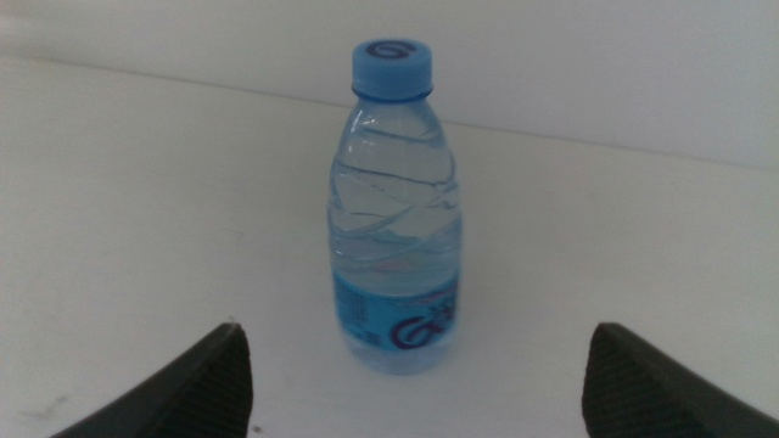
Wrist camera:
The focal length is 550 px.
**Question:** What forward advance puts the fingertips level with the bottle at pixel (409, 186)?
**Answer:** About 11.8 cm.

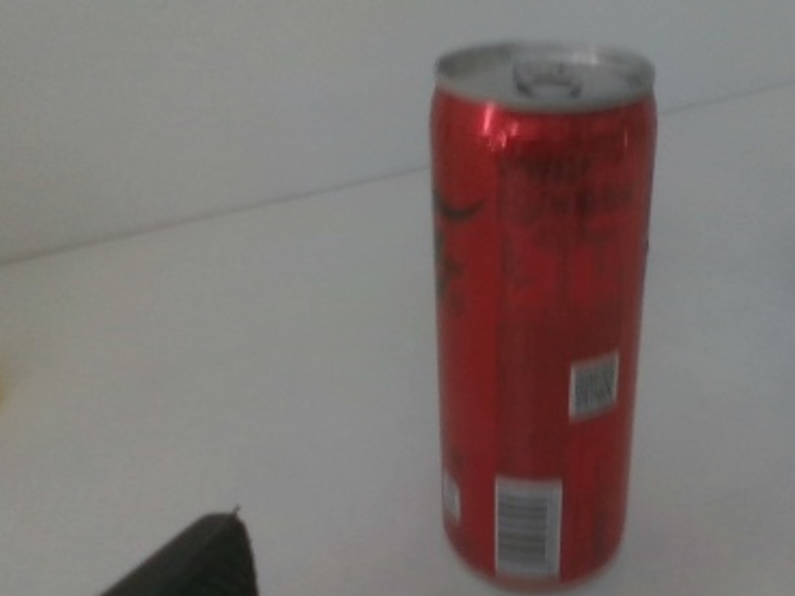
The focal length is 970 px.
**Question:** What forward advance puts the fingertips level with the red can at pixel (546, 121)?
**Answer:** About 11.5 cm.

